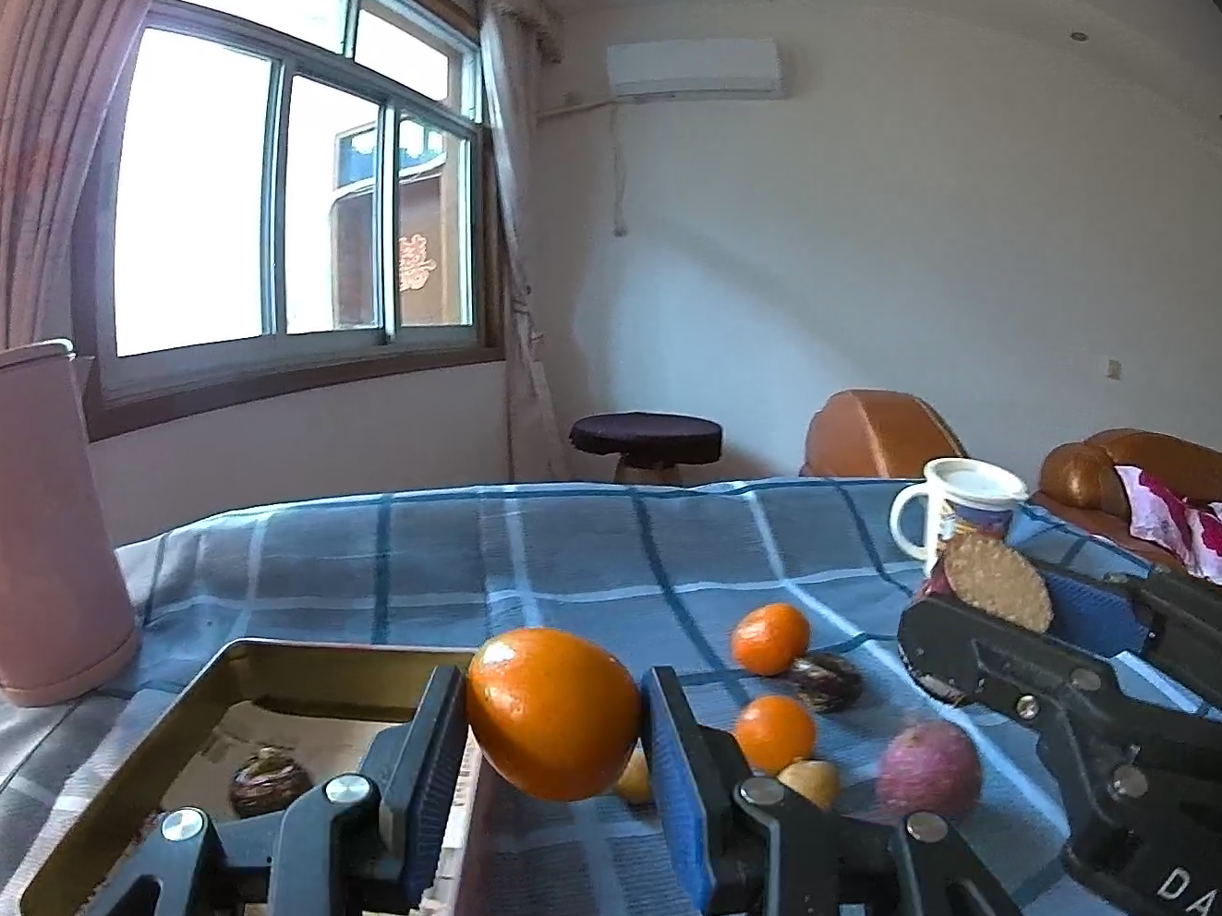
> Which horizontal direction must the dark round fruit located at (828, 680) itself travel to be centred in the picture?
Left.
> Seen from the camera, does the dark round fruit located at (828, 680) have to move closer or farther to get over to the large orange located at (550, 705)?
Closer.
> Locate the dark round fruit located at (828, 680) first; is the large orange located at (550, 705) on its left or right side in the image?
Left.
